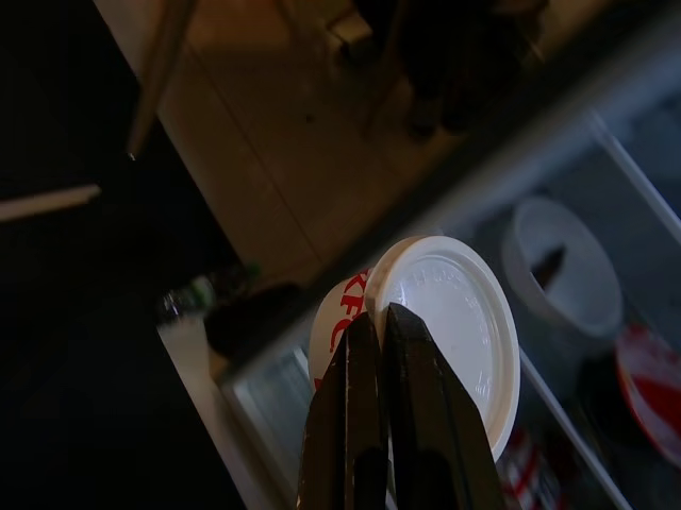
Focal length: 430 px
| point [285, 389] depth from viewpoint | 715 mm. |
| nearest pick (point [623, 156], point [435, 285]) | Point [435, 285]. |
| range offset point [212, 210] behind the white lidded cup at pixel [452, 320] | 783 mm. |
| dist the white lidded cup at pixel [452, 320] to point [623, 156] | 236 mm. |
| camera range to point [654, 487] | 401 mm. |
